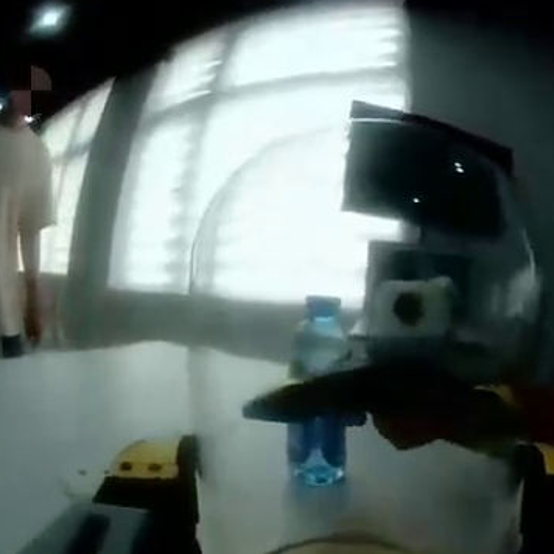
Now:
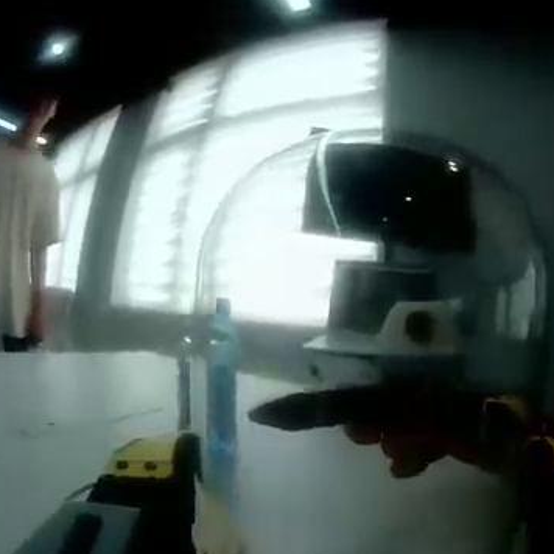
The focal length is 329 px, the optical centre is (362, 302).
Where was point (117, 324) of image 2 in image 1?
[117, 308]
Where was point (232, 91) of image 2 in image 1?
[238, 61]
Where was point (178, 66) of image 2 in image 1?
[178, 35]
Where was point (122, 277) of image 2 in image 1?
[120, 259]
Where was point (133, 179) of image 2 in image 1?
[129, 155]
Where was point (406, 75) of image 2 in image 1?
[426, 55]
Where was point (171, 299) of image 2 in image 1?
[176, 281]
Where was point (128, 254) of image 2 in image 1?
[125, 234]
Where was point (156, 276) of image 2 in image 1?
[158, 257]
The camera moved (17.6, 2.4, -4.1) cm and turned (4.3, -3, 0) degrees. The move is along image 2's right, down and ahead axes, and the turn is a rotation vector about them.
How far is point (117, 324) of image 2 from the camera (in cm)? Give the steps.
Same point in image 1: (117, 308)
Lens distortion: too large to triangulate
Depth ≈ 179.3 cm
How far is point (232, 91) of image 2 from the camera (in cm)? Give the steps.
Same point in image 1: (238, 61)
Lens distortion: too large to triangulate
Depth ≈ 175.1 cm
